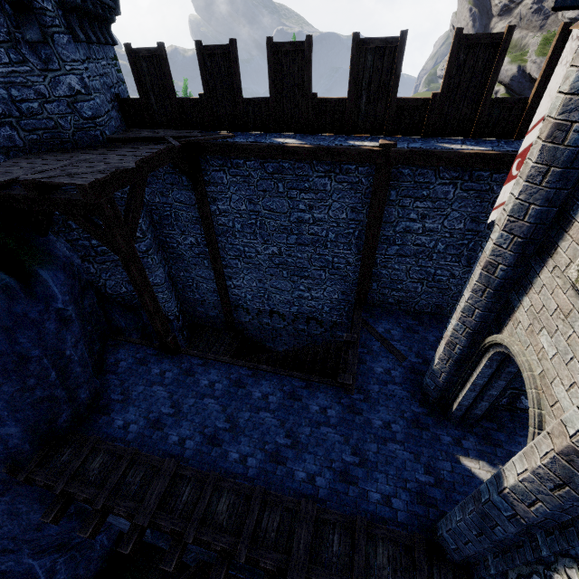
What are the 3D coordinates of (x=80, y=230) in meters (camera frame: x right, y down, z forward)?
(-5.96, -1.69, 8.27)

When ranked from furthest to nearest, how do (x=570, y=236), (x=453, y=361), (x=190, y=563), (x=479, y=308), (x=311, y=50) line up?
(x=190, y=563), (x=311, y=50), (x=453, y=361), (x=479, y=308), (x=570, y=236)

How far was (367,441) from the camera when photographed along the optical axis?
21.3 feet

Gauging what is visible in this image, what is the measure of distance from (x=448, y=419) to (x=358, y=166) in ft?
21.0

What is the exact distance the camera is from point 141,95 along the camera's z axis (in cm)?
838

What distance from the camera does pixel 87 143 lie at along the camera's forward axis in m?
7.09

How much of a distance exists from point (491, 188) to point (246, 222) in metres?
6.50

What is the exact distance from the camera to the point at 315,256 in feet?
30.2

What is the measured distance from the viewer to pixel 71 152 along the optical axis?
6.76 meters

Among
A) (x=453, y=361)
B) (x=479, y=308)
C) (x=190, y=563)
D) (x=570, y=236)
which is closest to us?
(x=570, y=236)

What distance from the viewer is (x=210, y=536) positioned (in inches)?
208

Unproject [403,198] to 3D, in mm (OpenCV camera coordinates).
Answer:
(2909, -2330, 7418)

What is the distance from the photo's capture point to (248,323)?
12.2 metres

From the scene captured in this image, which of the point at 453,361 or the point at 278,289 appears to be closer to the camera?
the point at 453,361

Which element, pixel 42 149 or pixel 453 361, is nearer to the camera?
pixel 453 361

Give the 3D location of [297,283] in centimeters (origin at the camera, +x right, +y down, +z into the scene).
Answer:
(27, -21, 1012)

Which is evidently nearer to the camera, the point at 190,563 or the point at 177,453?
the point at 177,453

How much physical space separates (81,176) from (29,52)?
10.4 ft

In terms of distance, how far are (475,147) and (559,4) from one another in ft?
8.32

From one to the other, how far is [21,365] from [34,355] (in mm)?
281

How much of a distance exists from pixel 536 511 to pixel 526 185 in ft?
12.8

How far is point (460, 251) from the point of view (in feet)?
25.9

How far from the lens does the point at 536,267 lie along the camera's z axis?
428cm
